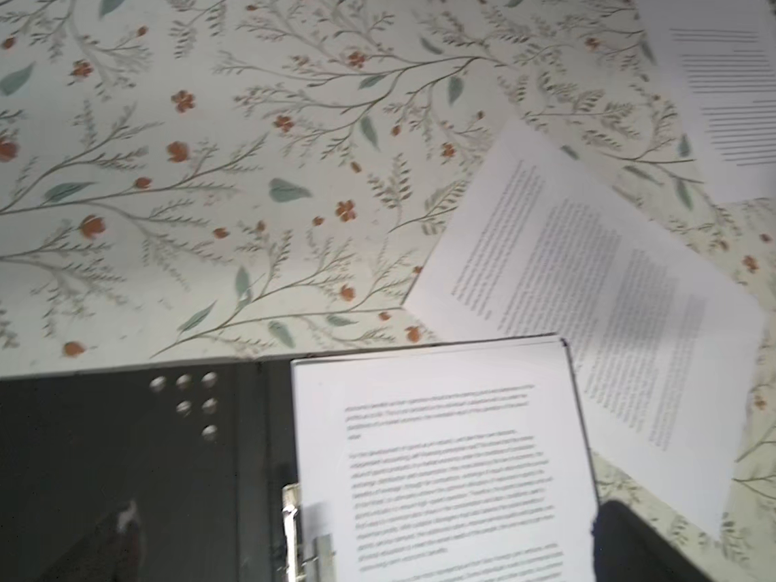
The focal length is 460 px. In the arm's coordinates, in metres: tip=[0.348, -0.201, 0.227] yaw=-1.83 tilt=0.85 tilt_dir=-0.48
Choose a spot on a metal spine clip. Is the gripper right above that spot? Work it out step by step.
Metal spine clip: at (309, 574)
Where the gripper would land: (280, 478)
Gap right in the picture ≈ 0.020 m
Gap up in the picture ≈ -0.049 m
Picture right, in the arm's axes = (cos(yaw), sin(yaw)) = (cos(-1.83), sin(-1.83)) = (-0.256, -0.967)
Picture up, in the arm's axes = (-sin(yaw), cos(yaw)) = (0.967, -0.256)
Move = gap right × picture right + gap up × picture up = 0.020 × (-0.256, -0.967) + (-0.049) × (0.967, -0.256) = (-0.053, -0.007) m
Target = tip + move = (0.348, -0.201) + (-0.053, -0.007) = (0.295, -0.208) m
Length of the move = √((-0.053)² + (-0.007)²) = 0.053 m
Lined up (within 0.02 m)? 0.053 ≥ 0.02, so no
